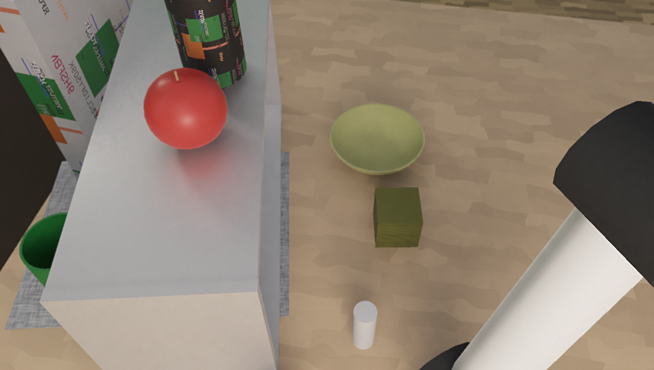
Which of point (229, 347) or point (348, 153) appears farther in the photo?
point (348, 153)

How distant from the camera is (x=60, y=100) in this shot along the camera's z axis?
0.696 m

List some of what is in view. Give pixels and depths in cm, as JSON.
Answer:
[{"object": "bowl", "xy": [377, 139], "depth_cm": 85.6}, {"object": "block", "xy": [397, 217], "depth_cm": 69.7}]

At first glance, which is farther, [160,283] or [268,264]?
[268,264]

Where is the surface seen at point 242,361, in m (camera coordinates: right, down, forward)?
(-0.088, 0.185, 0.571)

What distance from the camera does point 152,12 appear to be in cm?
70.5

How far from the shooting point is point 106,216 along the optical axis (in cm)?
50.4

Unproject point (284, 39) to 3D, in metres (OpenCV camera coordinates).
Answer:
(-0.080, -0.272, 1.024)

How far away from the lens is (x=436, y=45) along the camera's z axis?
3.299ft

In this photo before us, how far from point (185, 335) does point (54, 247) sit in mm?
264

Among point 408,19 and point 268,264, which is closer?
point 268,264

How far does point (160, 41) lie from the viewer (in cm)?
66.7

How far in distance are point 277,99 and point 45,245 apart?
404 millimetres

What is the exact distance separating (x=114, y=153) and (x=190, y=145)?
8.9 centimetres

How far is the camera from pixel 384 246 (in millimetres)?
734

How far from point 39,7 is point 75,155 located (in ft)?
0.768

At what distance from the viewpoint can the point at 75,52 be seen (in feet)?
2.275

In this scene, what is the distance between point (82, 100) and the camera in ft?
2.377
